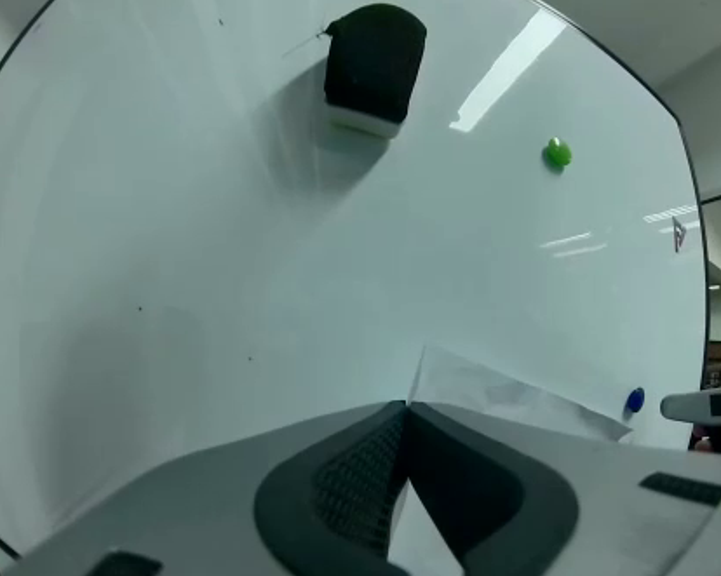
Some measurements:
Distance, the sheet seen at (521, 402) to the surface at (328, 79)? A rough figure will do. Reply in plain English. I'd say 26 cm.
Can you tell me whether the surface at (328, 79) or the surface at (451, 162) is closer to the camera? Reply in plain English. It looks like the surface at (328, 79) is nearer.
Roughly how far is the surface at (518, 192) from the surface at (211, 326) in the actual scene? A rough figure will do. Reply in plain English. Best guess: 24 cm.
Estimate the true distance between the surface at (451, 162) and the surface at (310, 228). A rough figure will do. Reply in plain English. That's roughly 12 cm.
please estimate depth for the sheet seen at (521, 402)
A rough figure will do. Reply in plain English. The depth is 17 cm.
